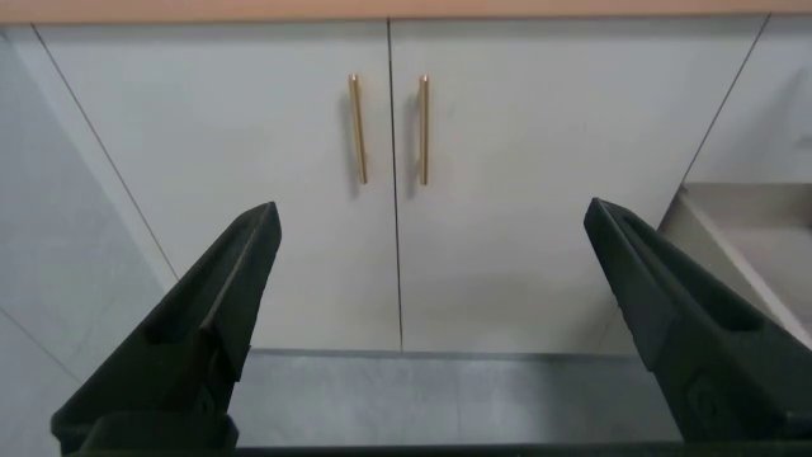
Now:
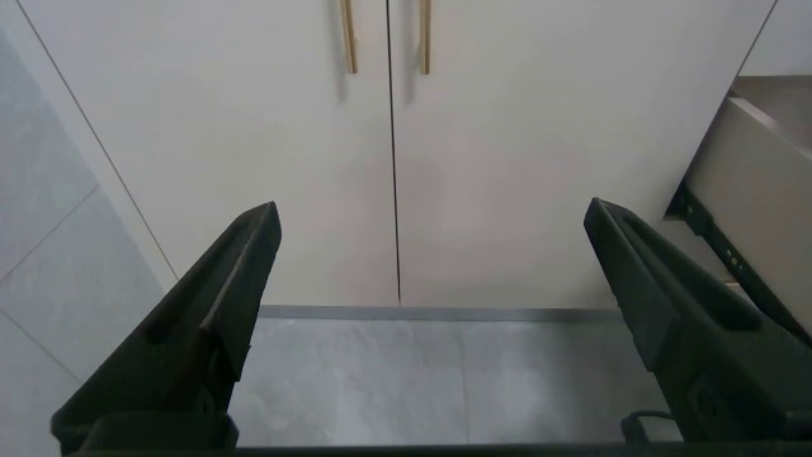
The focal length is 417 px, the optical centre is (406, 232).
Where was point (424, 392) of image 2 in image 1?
[423, 427]
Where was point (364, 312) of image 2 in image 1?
[369, 351]
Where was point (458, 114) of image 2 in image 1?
[452, 207]
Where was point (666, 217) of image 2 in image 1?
hidden
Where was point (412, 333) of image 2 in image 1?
[413, 370]
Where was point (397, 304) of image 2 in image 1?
[399, 348]
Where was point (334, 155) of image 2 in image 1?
[346, 236]
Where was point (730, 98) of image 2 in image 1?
[682, 194]
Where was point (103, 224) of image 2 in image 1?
[144, 289]
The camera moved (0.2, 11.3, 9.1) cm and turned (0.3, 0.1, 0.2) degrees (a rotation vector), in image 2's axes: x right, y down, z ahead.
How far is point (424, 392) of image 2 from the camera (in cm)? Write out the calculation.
In image 1: (423, 427)
Lens distortion: small
Corrected for the turn = (423, 427) rotated by (-0.3, -0.1, -0.2) degrees = (423, 430)
Shift in y = 430 − 392 = 38 px
Pixels from centre = 430 − 232 = 198 px
Depth = (focal length × move down − pixels from centre × move ahead) / shift = (417 × 11.3 − 198 × 9.1) / 38 = (4712.1 − 1801.8) / 38 = 2910.3 / 38 = 76.6 cm
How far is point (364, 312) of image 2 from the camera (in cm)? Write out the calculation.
In image 1: (369, 351)
Lens distortion: small
Corrected for the turn = (369, 351) rotated by (-0.3, -0.1, -0.2) degrees = (369, 354)
Shift in y = 354 − 312 = 42 px
Pixels from centre = 354 − 232 = 122 px
Depth = (focal length × move down − pixels from centre × move ahead) / shift = (417 × 11.3 − 122 × 9.1) / 42 = (4712.1 − 1110.2) / 42 = 3601.9 / 42 = 85.8 cm
